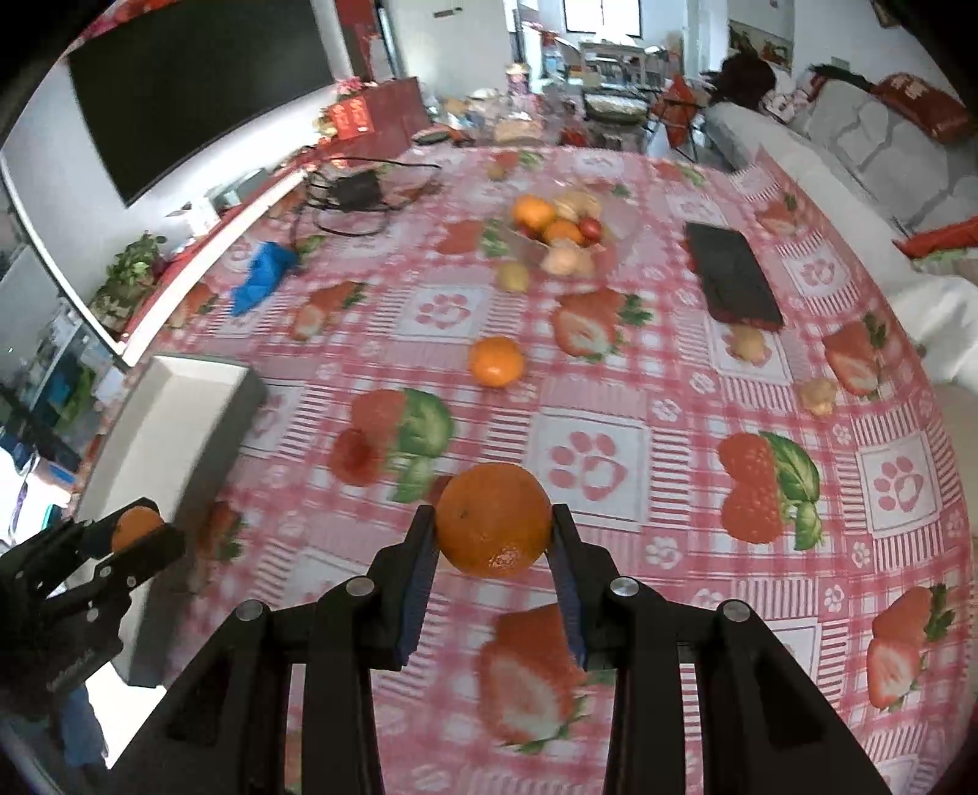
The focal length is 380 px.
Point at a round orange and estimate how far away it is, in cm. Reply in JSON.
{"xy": [494, 509], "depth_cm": 10.2}
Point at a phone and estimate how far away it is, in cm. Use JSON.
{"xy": [738, 291], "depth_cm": 27.2}
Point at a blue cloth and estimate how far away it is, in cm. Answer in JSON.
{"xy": [273, 258], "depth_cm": 36.8}
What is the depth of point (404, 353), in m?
0.28
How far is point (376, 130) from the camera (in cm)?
182.3
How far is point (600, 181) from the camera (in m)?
0.42
